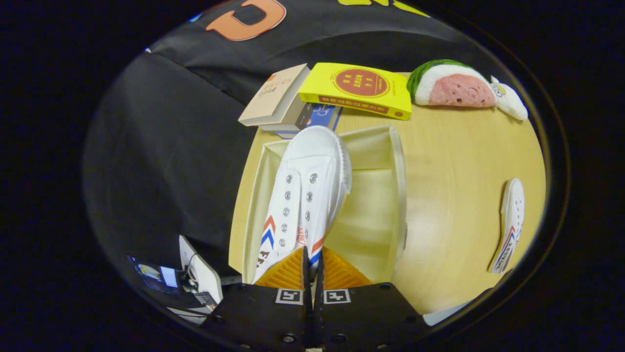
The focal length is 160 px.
Q1. Camera-to-spot at column 303, row 184 range in mm? Roughly is fine. Use a full sentence.
A1. The spot at column 303, row 184 has a depth from the camera of 139 millimetres.

Q2. I want the one farther from the camera, the spot at column 341, row 242 or the spot at column 298, row 78. Use a full sentence.
A2. Of the spot at column 341, row 242 and the spot at column 298, row 78, the more distant from the viewpoint is the spot at column 298, row 78.

Q3. How far is the spot at column 270, row 275 from where the picture was taken in mm? Roughly is fine. Use a full sentence.
A3. The depth of the spot at column 270, row 275 is 84 millimetres.

Q4. Which one's nearer, the spot at column 423, row 275 or the spot at column 418, row 136? Use a full sentence.
A4. Depth-wise, of the spot at column 423, row 275 and the spot at column 418, row 136, the nearer is the spot at column 423, row 275.

Q5. what depth is the spot at column 263, row 106 at
Measure in mm. Roughly is fine. Use a full sentence.
A5. The estimated depth of the spot at column 263, row 106 from the camera is 359 millimetres.

Q6. dist the spot at column 298, row 78 to the spot at column 341, row 242 in mm? Roughly is fine. Use a full sentence.
A6. The Euclidean distance from the spot at column 298, row 78 to the spot at column 341, row 242 measures 488 millimetres.

